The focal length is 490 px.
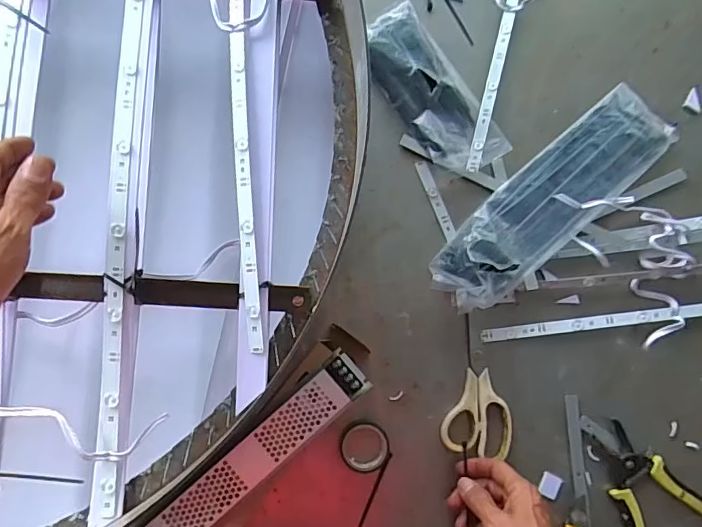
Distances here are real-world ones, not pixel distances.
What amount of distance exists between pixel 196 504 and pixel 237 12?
19.02 inches

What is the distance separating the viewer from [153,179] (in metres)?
0.561

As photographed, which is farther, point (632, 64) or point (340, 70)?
point (632, 64)

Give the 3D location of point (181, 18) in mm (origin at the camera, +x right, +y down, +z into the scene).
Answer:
(-201, -289, 589)

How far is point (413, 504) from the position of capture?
1.789 ft

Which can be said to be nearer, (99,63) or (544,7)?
(99,63)

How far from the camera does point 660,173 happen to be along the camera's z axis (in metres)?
0.609

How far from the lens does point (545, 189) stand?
586 millimetres

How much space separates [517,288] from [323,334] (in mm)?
226

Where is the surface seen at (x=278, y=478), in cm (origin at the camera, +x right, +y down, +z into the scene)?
(-8.0, 23.6, 52.7)

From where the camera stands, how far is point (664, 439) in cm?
57.5

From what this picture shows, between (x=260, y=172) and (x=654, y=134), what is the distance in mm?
476

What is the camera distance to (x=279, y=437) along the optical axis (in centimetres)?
49.1

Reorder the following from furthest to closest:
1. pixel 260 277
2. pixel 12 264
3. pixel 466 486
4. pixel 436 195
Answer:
pixel 436 195, pixel 466 486, pixel 260 277, pixel 12 264

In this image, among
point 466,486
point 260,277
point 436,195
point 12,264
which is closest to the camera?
point 12,264

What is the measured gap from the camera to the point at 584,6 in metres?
0.639

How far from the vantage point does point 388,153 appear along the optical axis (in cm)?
58.6

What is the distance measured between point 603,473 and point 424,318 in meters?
0.265

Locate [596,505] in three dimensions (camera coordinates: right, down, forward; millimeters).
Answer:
(278, 276, 561)

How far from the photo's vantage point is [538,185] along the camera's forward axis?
58.7 centimetres

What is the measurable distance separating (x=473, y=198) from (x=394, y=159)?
10.3 cm

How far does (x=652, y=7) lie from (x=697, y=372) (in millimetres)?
452

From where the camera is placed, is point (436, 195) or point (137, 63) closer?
point (137, 63)
